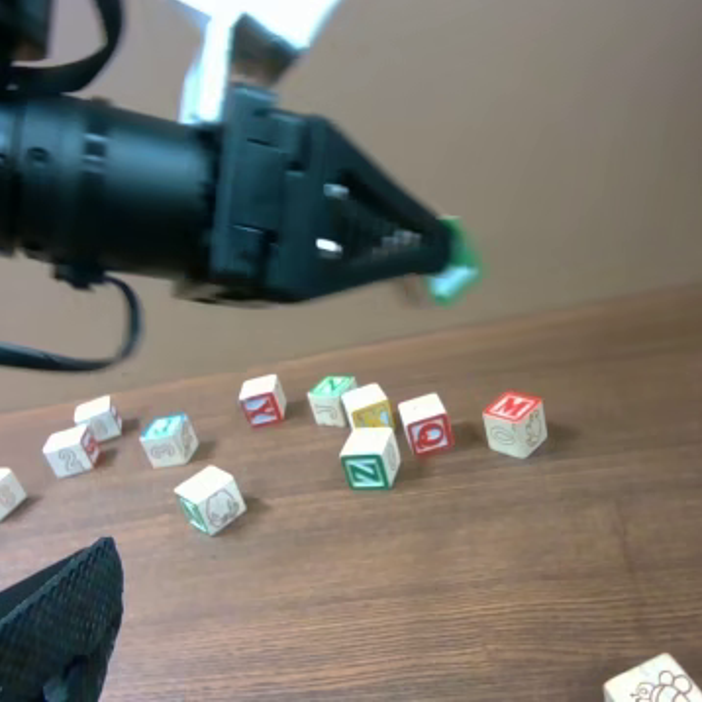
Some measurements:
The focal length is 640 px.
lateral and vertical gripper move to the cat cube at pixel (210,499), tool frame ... left by 14.6 cm, down by 19.4 cm
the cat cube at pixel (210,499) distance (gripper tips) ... 36.0 cm
